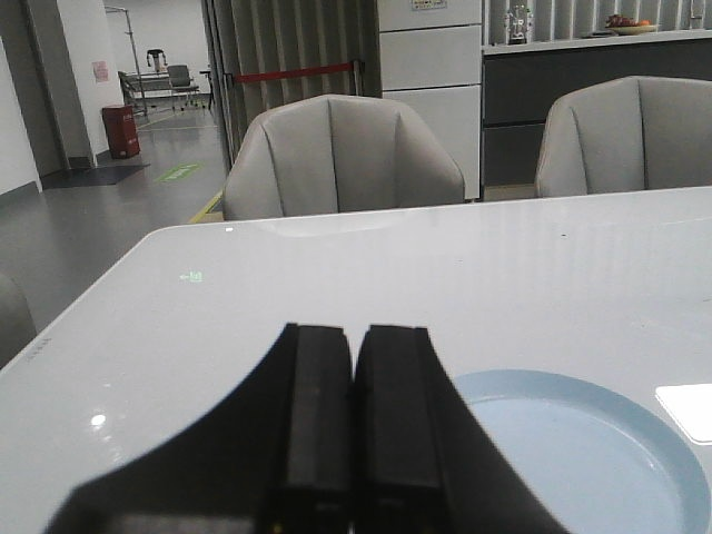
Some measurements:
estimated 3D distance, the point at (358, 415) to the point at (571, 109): 109.4 cm.
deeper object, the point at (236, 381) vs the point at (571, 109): The point at (571, 109).
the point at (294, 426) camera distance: 8.2 cm.
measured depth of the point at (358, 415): 8.9 cm.
